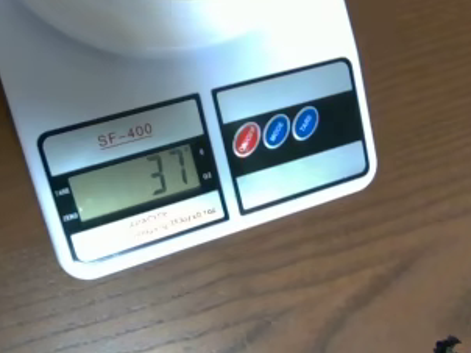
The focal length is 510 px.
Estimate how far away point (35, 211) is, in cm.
21.5
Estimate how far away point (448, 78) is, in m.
0.268
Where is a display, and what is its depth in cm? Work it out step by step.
Location: (156, 177)
Endpoints: (75, 200), (193, 165)
Apparent size = √((193 - 75)² + (200 - 165)²) = 123 px
True size ≈ 5.0 cm
Distance from the camera = focal length · true size / apparent size = 510 · 5.0 / 123 = 20.7 cm
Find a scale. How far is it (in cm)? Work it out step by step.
Location: (187, 100)
Endpoints: (10, 105), (344, 2)
Apparent size = √((344 - 10)² + (105 - 2)²) = 350 px
True size ≈ 15.1 cm
Distance from the camera = focal length · true size / apparent size = 510 · 15.1 / 350 = 22.0 cm
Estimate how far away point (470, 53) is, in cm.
27.2
